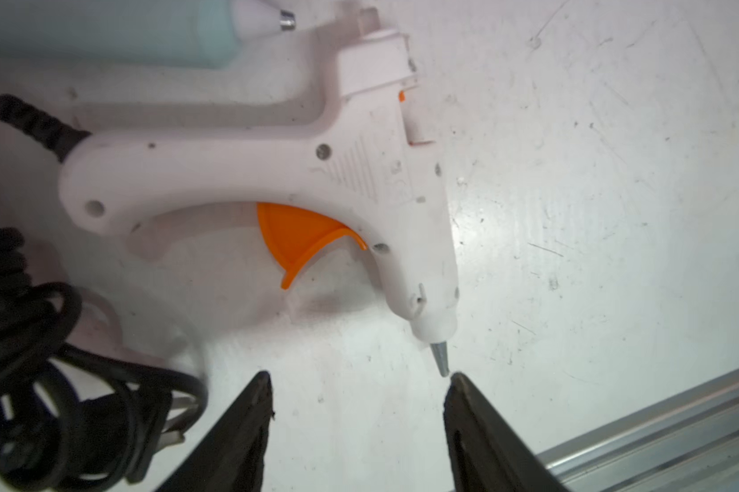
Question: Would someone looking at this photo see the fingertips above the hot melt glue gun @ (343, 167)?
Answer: no

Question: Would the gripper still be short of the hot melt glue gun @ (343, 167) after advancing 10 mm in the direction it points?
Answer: yes

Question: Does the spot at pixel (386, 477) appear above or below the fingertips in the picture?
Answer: below

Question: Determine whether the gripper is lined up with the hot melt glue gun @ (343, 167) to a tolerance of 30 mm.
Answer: no

